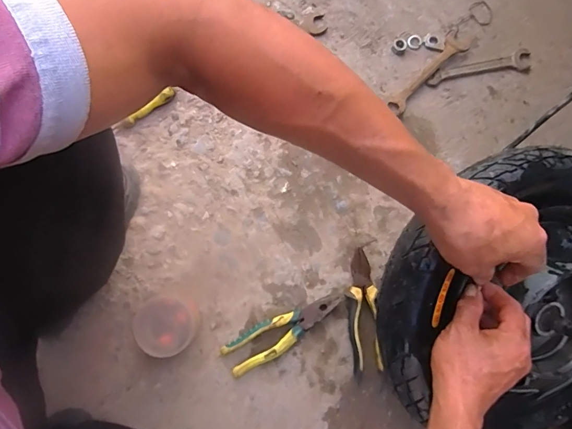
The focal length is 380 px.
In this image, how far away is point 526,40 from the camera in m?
0.697

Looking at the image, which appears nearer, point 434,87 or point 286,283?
point 286,283

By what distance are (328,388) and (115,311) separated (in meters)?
0.355

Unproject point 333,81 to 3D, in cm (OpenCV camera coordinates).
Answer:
(3.2, -9.1, 26.2)

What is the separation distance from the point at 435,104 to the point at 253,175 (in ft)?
1.124

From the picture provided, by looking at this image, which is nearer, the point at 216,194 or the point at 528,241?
the point at 528,241

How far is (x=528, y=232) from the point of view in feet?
1.018

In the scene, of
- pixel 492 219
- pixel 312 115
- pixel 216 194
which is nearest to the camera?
pixel 312 115

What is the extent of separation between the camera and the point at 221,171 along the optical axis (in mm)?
657

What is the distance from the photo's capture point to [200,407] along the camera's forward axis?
23.12 inches

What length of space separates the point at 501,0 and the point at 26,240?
2.803 feet

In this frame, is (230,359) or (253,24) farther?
(230,359)

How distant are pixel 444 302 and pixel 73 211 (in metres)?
0.437

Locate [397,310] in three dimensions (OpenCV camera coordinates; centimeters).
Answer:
(12.3, 10.6, 42.0)

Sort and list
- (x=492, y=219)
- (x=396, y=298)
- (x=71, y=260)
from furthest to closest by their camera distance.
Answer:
1. (x=71, y=260)
2. (x=396, y=298)
3. (x=492, y=219)

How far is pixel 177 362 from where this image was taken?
59.1 centimetres

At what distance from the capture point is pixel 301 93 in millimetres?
258

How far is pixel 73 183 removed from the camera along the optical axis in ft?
1.438

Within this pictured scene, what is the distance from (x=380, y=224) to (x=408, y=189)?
13.63 inches

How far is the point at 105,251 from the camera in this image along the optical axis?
0.493 meters

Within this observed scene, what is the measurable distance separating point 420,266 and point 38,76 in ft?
1.201

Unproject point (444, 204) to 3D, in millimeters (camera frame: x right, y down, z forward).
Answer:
(124, -8, 300)

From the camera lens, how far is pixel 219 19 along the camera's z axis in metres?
0.235
